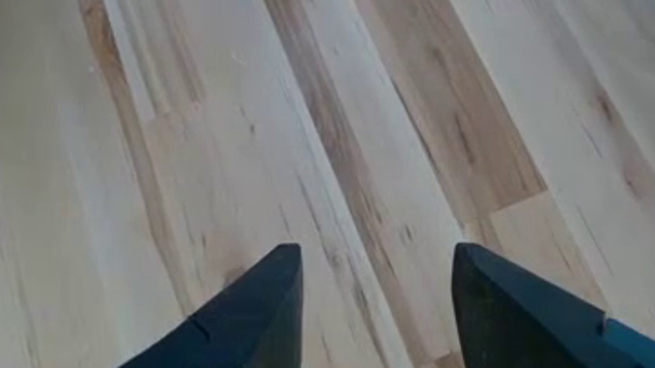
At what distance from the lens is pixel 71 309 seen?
0.306 meters

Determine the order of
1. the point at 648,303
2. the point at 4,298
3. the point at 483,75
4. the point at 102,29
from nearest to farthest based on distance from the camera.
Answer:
the point at 648,303 < the point at 483,75 < the point at 4,298 < the point at 102,29

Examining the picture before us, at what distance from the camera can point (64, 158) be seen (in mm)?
326

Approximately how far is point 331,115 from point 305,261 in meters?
0.075

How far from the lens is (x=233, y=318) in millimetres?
75

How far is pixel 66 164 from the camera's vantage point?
1.065ft

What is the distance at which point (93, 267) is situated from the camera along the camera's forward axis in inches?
12.13

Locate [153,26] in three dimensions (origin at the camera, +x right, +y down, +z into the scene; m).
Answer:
(-0.099, -0.090, 0.333)

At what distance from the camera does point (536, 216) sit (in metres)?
0.267

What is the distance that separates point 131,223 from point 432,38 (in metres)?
0.182

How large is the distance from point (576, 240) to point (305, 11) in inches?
6.97

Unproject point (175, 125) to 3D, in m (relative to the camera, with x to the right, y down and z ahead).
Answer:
(-0.082, -0.031, 0.316)

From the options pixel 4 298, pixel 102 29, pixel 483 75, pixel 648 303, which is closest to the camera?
pixel 648 303

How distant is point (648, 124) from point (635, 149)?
1.3 cm

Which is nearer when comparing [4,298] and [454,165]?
[454,165]

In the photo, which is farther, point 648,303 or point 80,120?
point 80,120

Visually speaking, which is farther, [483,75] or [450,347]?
[483,75]

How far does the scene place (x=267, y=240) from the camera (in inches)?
11.47

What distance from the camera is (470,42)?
0.291 meters

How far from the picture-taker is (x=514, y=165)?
10.79 inches

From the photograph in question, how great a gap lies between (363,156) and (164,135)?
109 mm

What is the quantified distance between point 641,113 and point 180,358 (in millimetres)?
262

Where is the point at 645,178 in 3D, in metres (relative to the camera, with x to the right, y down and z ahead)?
(0.141, -0.002, 0.260)
